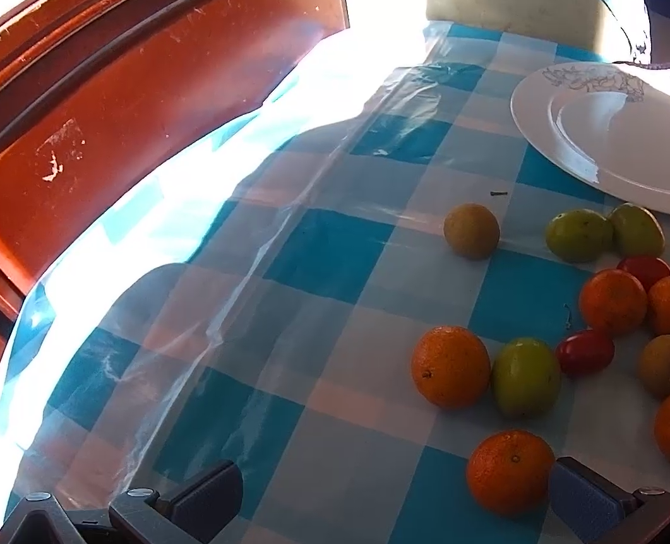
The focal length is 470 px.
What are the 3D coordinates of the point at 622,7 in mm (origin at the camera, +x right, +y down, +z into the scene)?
(260, -274, 343)

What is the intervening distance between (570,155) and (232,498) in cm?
26.7

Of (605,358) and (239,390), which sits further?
(239,390)

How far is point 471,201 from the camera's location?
0.264 meters

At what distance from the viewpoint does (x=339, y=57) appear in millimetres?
432

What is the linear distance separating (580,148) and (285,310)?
0.215m

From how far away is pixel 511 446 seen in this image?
0.490 feet

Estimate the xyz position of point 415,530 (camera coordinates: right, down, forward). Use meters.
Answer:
(0.029, 0.098, 0.158)

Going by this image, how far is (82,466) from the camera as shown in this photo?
205 mm

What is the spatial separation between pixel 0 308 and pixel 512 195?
12.79 inches

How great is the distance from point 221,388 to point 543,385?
145 mm

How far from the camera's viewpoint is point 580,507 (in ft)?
0.321

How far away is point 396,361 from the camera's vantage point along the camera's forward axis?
208mm

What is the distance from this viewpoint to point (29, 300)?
10.07 inches

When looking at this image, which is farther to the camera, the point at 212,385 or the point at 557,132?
the point at 557,132

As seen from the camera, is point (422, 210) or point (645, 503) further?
point (422, 210)

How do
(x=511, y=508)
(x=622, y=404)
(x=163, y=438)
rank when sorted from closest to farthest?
(x=511, y=508), (x=622, y=404), (x=163, y=438)

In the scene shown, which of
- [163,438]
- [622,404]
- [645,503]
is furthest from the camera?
[163,438]

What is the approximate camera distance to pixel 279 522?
0.171 meters

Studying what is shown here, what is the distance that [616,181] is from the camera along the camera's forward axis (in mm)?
244

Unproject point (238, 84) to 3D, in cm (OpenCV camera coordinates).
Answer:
(-8.6, -16.3, 38.0)

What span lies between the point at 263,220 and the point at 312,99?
0.152 m

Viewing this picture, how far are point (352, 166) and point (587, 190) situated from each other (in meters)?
0.149
